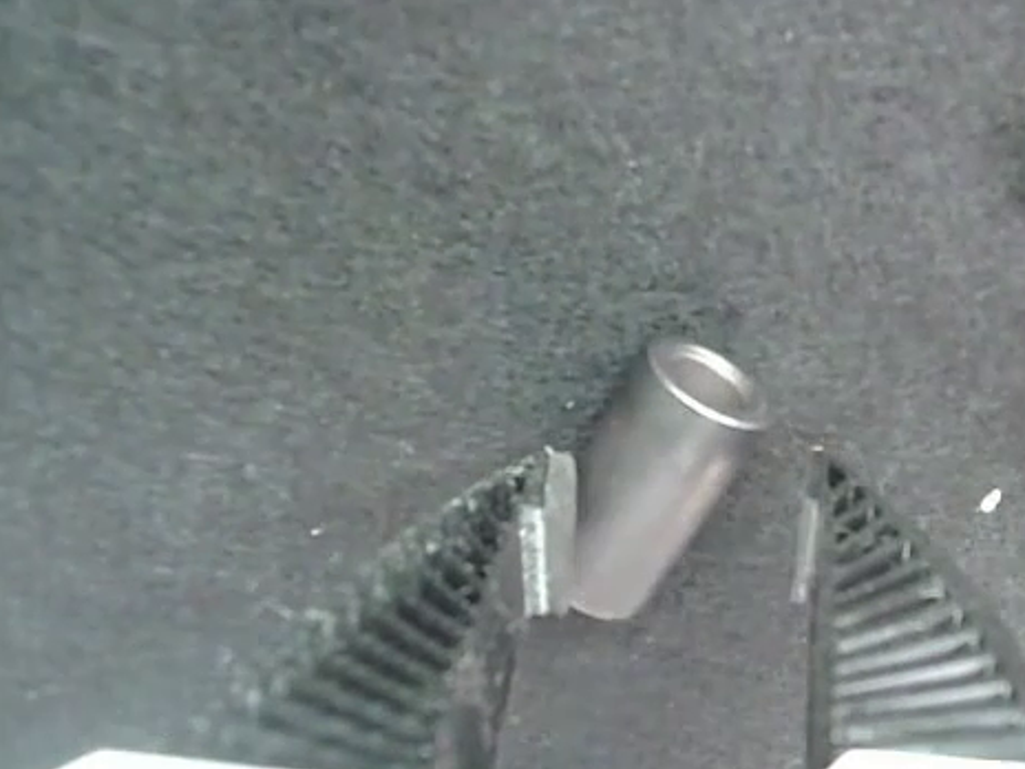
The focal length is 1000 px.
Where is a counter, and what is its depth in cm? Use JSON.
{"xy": [237, 146], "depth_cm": 11.9}
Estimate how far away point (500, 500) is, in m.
0.117
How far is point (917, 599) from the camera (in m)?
0.098
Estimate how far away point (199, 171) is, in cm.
12.1
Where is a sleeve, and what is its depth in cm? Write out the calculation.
Pixel: (657, 500)
Edge pixels: (589, 444), (704, 519)
Size in pixels = sqrt((704 - 589)**2 + (519 - 444)**2) = 137 px
True size ~ 1.8 cm
Depth = focal length * true size / size in pixels = 1000 * 1.8 / 137 = 13.1 cm
